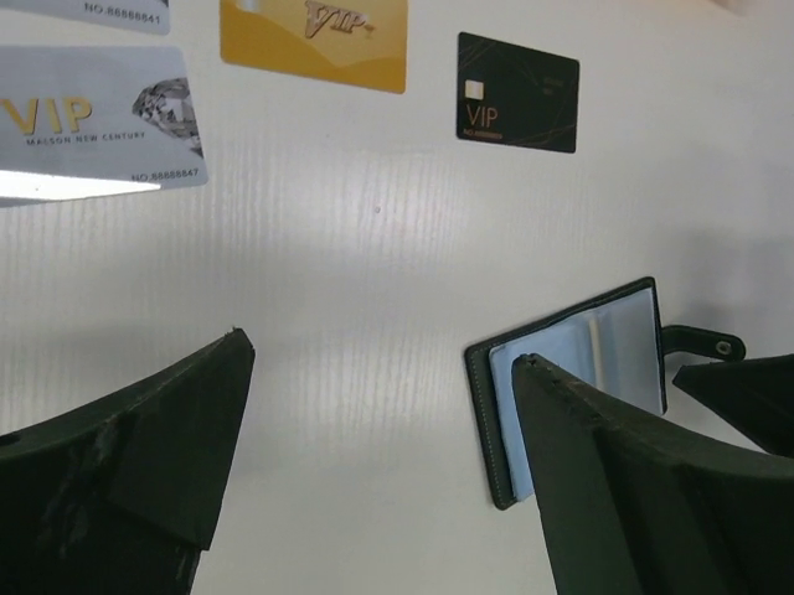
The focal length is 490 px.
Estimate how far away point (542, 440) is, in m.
0.119
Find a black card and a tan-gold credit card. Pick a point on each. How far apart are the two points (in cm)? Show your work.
Black card: pixel (516, 92), depth ≈ 26.6 cm
Tan-gold credit card: pixel (351, 42), depth ≈ 22.2 cm
Offset across the image ≈ 8.7 cm
Depth offset = 26.6 - 22.2 = 4.4 cm
Straight-line distance = √(offset across the image² + depth offset²) = √(8.7² + 4.4²) = 9.7 cm
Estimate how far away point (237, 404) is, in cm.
14.3
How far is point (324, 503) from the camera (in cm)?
24.1
